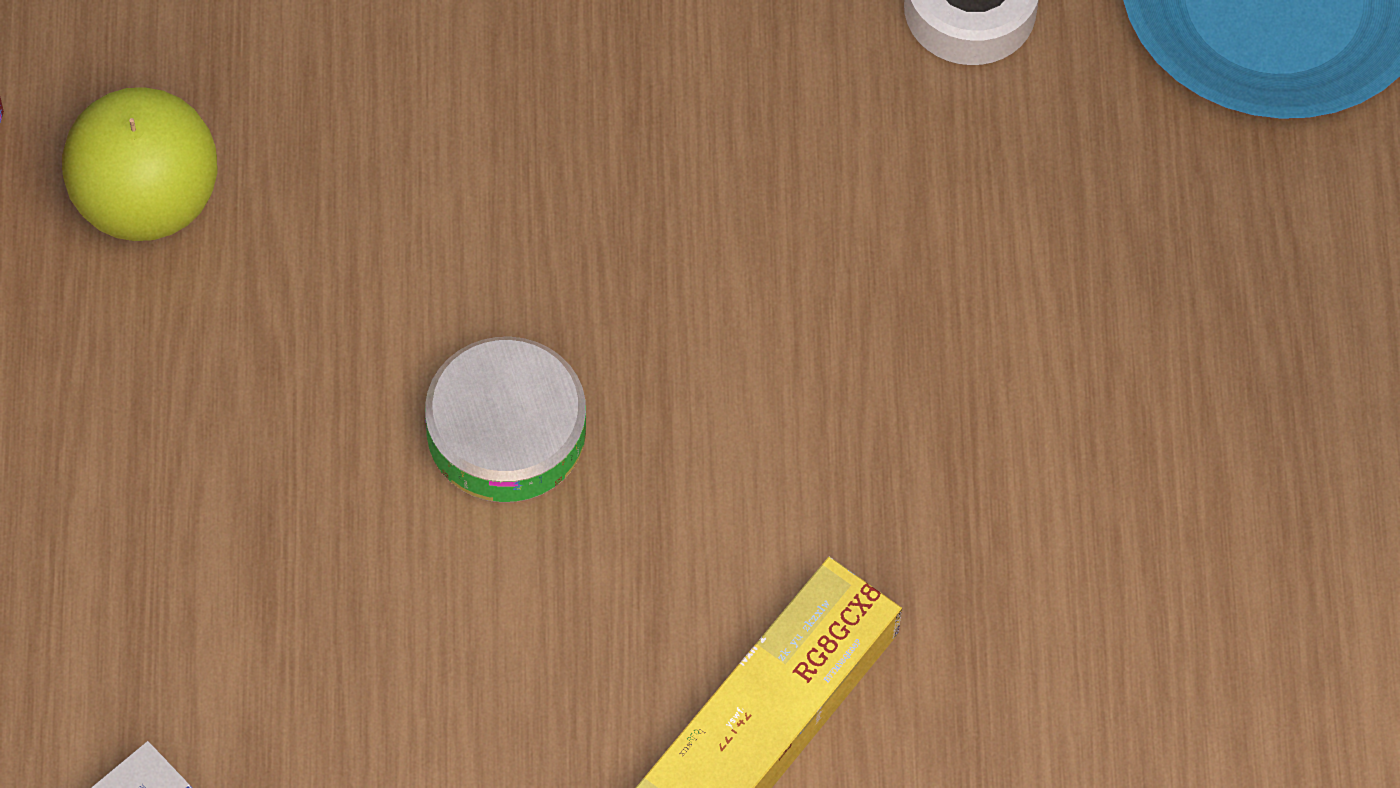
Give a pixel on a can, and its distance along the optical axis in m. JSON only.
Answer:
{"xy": [505, 419], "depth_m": 2.429}

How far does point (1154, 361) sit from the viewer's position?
8.175ft

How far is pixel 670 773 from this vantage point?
92.25 inches

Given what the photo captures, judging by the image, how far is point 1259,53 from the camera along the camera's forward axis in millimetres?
2572

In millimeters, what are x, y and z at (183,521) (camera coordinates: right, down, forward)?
(-273, 67, 2438)

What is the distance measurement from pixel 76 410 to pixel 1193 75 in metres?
0.64

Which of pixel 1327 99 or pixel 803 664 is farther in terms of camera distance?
pixel 1327 99

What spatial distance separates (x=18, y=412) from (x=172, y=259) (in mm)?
121

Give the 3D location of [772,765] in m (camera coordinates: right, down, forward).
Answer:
(0.037, 0.189, 2.347)

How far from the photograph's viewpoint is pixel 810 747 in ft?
7.84

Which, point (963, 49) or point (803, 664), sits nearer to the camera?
point (803, 664)

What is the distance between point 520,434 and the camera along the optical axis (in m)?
2.43

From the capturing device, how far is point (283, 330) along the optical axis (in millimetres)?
2489

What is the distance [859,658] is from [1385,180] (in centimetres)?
42.6

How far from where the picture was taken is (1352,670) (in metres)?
2.42

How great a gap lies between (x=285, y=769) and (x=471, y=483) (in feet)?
0.59

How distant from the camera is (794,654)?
237.3 centimetres
